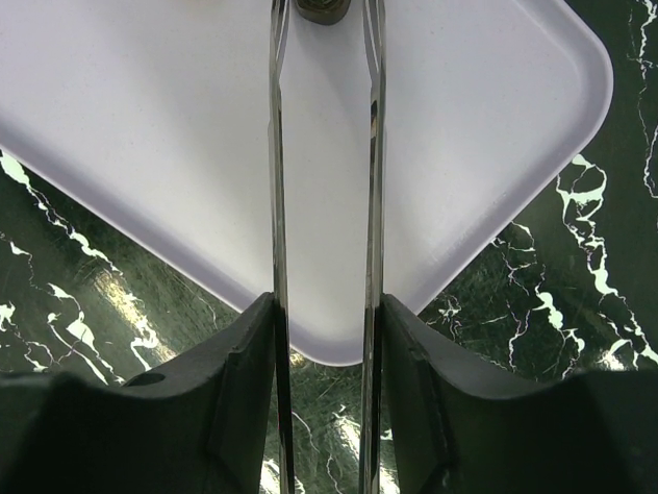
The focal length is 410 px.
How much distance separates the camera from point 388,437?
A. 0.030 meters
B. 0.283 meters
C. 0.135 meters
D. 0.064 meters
B
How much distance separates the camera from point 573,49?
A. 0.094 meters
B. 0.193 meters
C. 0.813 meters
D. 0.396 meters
B
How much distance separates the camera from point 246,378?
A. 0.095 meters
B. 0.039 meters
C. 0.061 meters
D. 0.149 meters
A
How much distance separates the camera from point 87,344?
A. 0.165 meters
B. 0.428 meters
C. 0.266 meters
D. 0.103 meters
C
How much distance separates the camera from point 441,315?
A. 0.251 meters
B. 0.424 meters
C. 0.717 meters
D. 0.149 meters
A
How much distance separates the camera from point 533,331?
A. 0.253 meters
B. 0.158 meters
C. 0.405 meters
A
